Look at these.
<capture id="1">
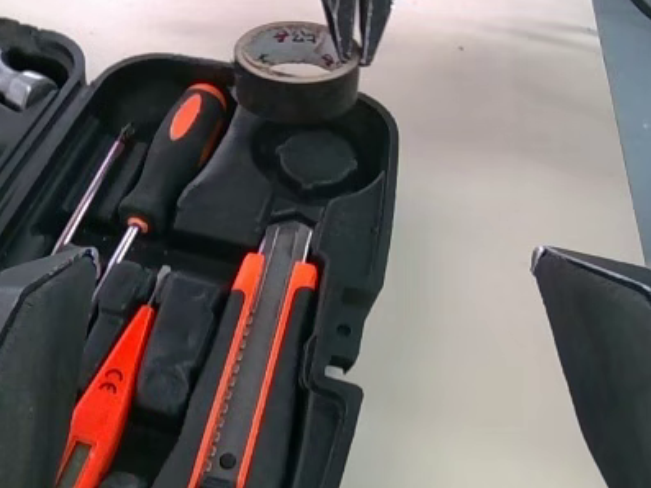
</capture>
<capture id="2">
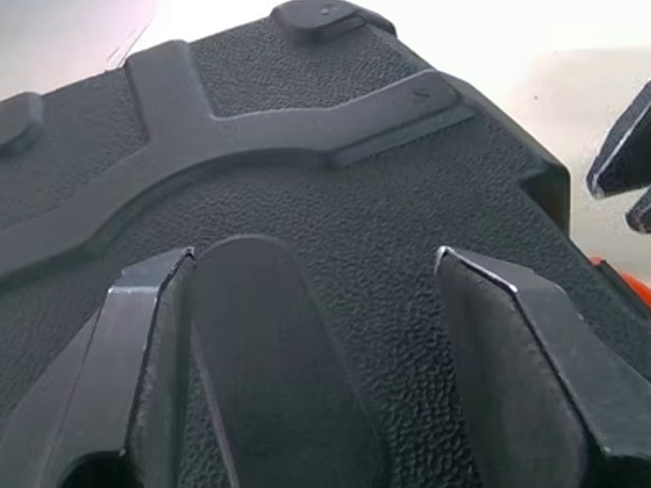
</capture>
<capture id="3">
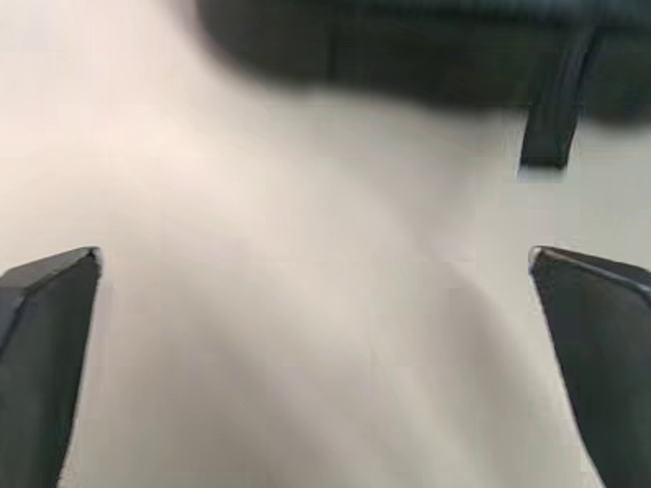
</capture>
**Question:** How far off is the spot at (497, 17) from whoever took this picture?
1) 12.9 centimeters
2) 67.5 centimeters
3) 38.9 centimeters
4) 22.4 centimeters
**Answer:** 1

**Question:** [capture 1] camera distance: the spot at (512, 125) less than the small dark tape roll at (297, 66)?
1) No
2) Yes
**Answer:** 1

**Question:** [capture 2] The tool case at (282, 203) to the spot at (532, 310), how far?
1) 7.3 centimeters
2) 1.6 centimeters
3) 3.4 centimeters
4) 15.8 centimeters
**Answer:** 1

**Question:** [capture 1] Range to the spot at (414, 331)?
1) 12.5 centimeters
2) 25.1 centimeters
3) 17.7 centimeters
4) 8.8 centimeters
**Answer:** 2

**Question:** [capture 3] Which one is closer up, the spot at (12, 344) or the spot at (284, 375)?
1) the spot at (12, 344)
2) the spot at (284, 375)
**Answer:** 1

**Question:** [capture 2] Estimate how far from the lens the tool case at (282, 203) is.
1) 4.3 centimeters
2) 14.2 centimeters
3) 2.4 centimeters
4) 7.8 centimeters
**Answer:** 2

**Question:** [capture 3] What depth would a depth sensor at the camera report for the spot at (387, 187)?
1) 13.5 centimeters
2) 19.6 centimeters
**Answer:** 1

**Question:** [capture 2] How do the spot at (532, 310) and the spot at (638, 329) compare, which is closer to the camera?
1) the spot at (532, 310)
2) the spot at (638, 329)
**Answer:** 1

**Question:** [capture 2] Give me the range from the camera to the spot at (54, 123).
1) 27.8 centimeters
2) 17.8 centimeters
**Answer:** 2

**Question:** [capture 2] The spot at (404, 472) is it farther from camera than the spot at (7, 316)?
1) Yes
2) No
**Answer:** 2

